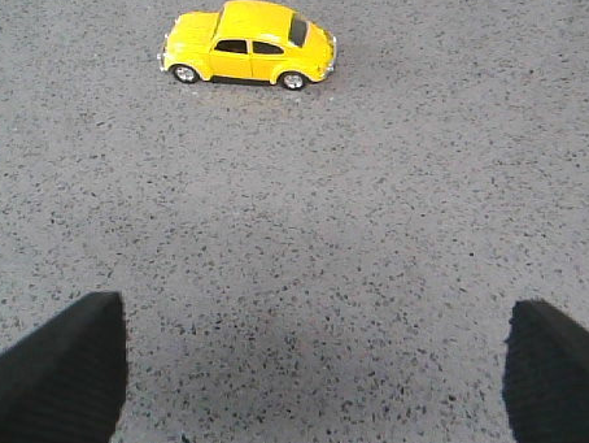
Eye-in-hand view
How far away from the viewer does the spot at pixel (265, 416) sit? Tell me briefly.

That's 11.5in.

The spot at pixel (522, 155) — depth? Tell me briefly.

Somewhere near 14.2in.

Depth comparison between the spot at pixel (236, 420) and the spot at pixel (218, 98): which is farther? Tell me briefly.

My answer is the spot at pixel (218, 98).

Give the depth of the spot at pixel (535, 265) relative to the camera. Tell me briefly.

Looks like 12.7in.

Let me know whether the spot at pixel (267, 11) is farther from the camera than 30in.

no

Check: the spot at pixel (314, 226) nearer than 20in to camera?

yes

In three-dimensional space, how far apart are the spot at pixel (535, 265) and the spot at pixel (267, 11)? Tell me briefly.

About 8.4in apart.

